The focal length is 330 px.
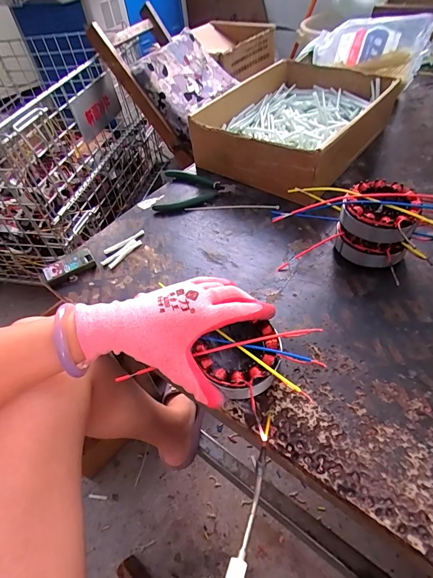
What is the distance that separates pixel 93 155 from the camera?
1.079m

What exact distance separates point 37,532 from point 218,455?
41.3cm

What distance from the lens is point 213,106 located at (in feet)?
1.884

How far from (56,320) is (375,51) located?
788mm

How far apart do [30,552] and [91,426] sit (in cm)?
15.0

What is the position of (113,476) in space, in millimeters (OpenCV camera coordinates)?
(-251, 458, 813)

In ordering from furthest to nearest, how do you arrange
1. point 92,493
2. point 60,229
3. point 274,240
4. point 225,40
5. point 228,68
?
1. point 225,40
2. point 228,68
3. point 60,229
4. point 92,493
5. point 274,240

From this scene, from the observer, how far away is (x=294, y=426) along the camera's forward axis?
31.0 centimetres

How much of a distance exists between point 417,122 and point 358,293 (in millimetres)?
484

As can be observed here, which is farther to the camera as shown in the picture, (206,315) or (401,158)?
(401,158)

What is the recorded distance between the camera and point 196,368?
0.313 metres

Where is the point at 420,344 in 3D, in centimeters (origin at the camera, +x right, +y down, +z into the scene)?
(21.5, 5.9, 35.2)

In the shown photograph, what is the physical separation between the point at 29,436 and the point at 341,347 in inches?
12.73

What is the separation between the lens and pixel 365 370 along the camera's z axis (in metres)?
0.339

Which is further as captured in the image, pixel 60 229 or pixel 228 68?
pixel 228 68

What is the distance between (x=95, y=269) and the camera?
0.464m

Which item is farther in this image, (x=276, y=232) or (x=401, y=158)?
(x=401, y=158)

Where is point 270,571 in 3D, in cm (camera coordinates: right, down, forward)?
(10.8, 56.2, 66.3)

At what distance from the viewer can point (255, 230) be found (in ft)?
1.606

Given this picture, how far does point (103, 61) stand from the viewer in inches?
41.65

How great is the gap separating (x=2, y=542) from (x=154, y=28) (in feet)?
4.613

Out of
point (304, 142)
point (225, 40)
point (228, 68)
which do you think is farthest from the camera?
point (225, 40)

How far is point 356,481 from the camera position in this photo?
27.6 centimetres
